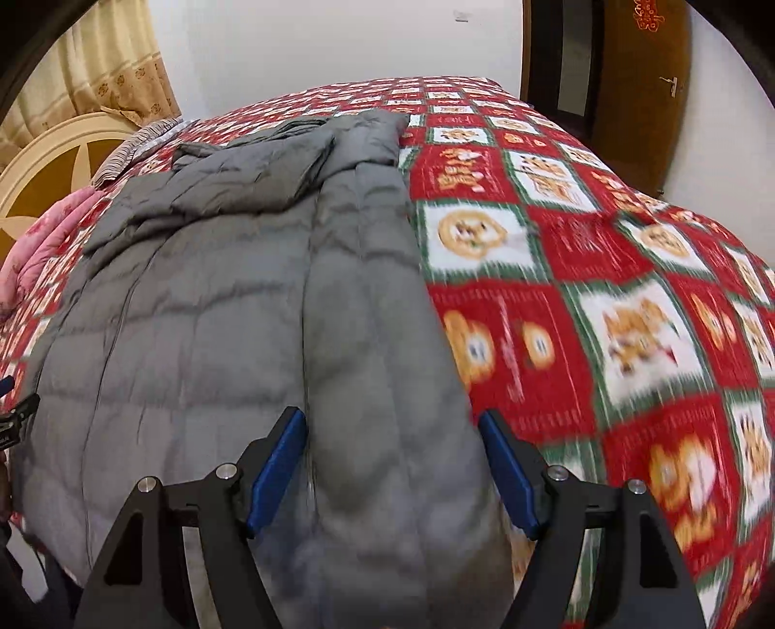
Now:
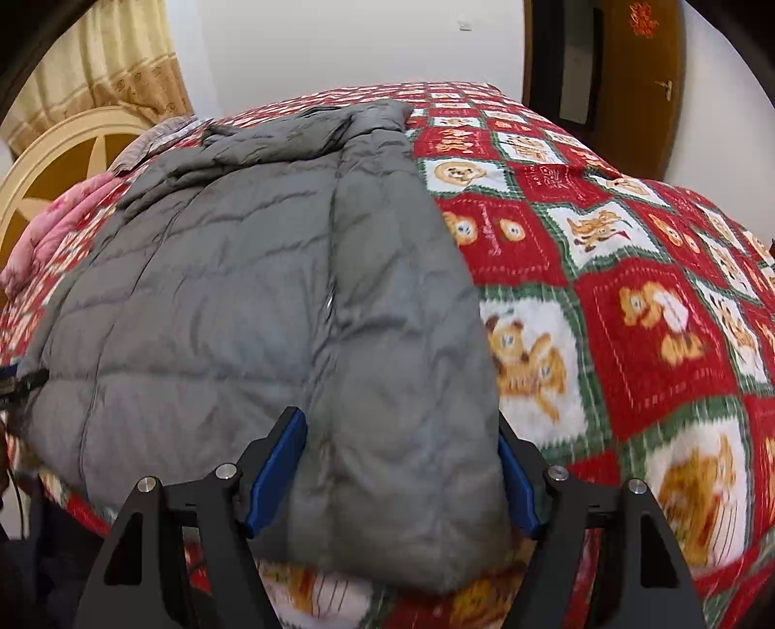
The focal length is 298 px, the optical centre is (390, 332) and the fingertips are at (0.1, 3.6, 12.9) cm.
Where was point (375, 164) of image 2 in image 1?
[358, 235]
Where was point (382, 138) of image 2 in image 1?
[370, 181]
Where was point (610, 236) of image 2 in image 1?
[653, 353]
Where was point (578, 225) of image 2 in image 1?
[614, 319]
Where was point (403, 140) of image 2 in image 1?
[397, 181]
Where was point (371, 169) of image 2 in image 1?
[352, 245]
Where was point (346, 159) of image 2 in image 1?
[322, 219]
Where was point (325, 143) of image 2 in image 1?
[297, 188]
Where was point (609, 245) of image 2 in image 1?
[652, 372]
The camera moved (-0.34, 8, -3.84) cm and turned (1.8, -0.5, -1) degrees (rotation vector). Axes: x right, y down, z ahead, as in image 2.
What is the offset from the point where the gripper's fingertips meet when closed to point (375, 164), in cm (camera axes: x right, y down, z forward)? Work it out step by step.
Match in image 1: (358, 235)
Lens distortion: too large to triangulate
Depth ≈ 19.0 cm
Right of the camera ≈ -1.1 cm
Down from the camera ≈ -12.1 cm
From the fingertips = (right, down, depth) - fingertips = (-1.1, -12.1, 19.0) - (0.1, 3.6, 12.9) = (-1.2, -15.7, 6.1) cm
Between the fingers? no
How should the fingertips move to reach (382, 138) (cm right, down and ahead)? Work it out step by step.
Match in image 1: (370, 181)
Lens distortion: too large to triangulate
Depth ≈ 23.7 cm
Right of the camera ≈ -0.8 cm
Down from the camera ≈ -18.3 cm
From the fingertips = (right, down, depth) - fingertips = (-0.8, -18.3, 23.7) - (0.1, 3.6, 12.9) = (-0.9, -21.9, 10.8) cm
Between the fingers? no
